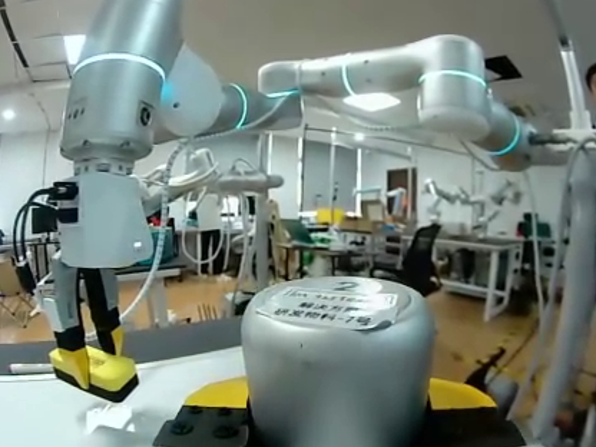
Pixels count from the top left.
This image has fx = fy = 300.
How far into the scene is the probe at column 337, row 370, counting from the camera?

About 5.8 centimeters

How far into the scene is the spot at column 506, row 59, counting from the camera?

About 216.7 centimeters

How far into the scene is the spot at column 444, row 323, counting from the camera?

About 238.0 centimeters

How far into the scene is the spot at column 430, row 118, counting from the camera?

About 44.8 centimeters

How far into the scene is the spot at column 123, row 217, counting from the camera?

About 23.4 centimeters

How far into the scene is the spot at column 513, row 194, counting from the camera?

About 266.8 centimeters

